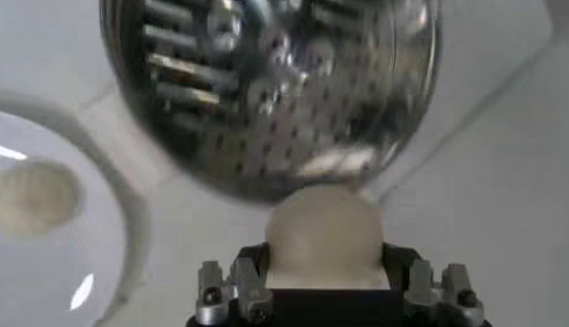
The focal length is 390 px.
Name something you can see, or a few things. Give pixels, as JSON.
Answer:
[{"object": "baozi", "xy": [324, 232]}]

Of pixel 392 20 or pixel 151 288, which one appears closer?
pixel 392 20

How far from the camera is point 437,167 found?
2.121 ft

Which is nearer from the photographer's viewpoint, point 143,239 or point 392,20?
point 392,20

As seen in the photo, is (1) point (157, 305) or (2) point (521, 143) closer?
(1) point (157, 305)

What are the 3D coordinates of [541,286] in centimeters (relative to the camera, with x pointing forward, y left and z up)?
(48.9, -34.3, -16.4)

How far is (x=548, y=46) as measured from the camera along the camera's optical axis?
0.682 metres

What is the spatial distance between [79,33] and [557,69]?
80.2cm

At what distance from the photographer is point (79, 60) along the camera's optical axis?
0.459 metres

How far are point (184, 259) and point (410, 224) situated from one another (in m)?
0.346

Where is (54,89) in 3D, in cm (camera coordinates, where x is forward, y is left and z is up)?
(45.6, 26.4, 8.5)

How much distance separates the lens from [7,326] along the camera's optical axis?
1.577 feet

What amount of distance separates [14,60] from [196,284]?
0.349 meters

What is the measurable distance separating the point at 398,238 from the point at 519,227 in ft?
0.554

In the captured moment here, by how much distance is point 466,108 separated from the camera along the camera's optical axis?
646 mm

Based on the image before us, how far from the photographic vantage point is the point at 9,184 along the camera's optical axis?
455 millimetres

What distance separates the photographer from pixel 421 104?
1.187 feet

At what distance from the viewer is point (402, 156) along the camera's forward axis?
2.042 ft
